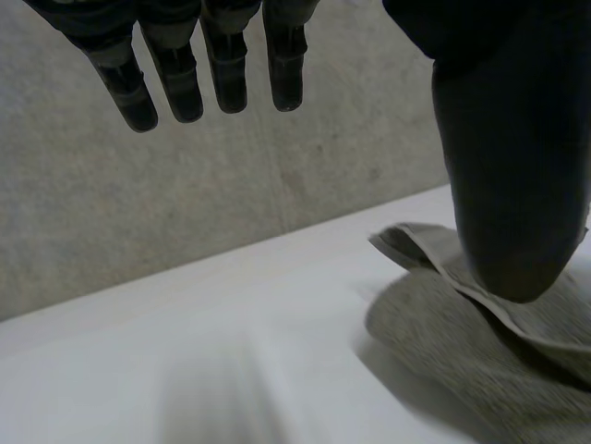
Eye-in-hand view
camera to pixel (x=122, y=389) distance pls I'd say 14.7 inches.
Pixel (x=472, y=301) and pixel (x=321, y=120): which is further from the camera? The farther one is pixel (x=321, y=120).
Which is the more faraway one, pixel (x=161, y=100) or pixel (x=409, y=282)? Pixel (x=161, y=100) is further away.
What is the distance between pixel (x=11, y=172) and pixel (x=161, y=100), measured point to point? Somewhere around 10.2 inches.
